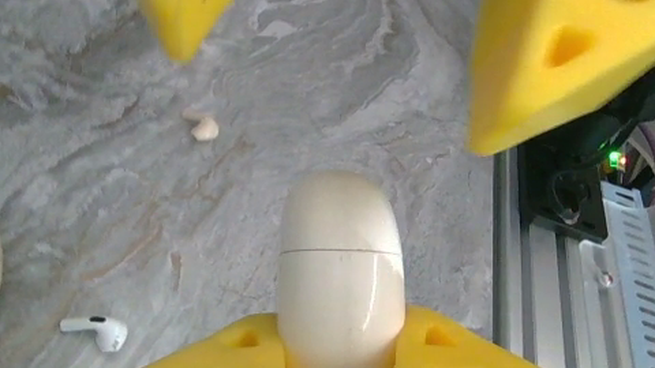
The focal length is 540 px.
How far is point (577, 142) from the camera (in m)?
0.432
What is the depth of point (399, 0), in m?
0.547
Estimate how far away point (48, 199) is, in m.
0.307
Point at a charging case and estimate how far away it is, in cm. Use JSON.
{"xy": [340, 229], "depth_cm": 8.2}
